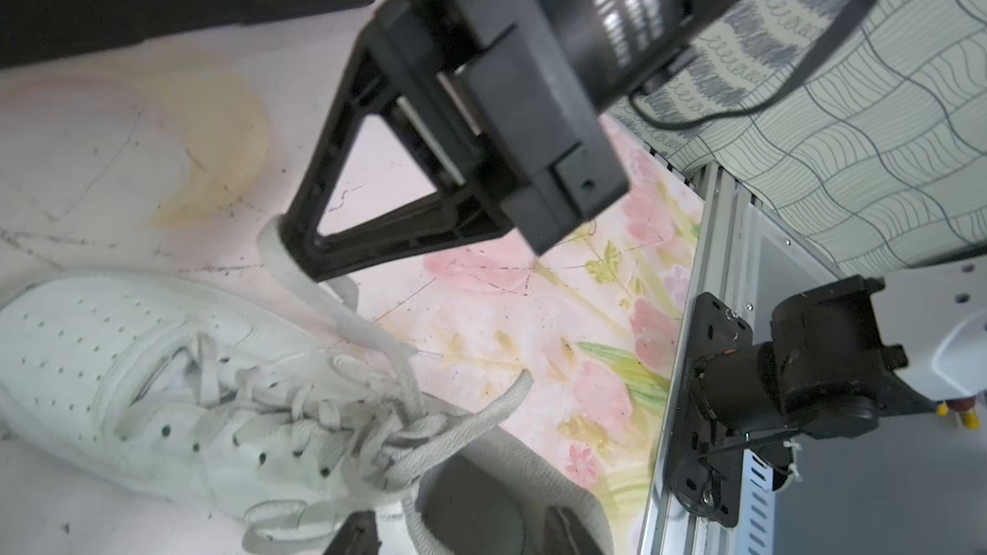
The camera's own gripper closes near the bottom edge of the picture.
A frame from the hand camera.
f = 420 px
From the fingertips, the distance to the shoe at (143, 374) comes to 6 in.
